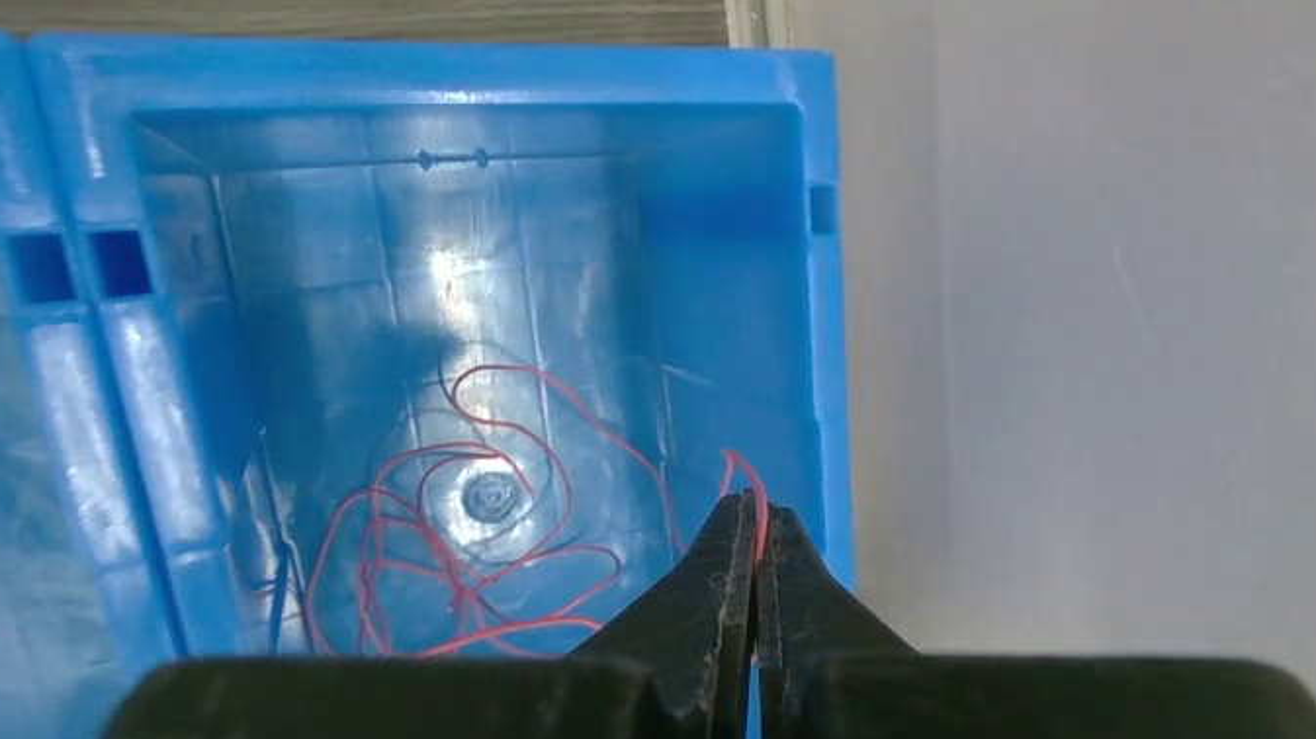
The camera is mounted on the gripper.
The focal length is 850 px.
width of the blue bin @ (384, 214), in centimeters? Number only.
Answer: 15.1
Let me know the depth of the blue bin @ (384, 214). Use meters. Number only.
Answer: 0.260
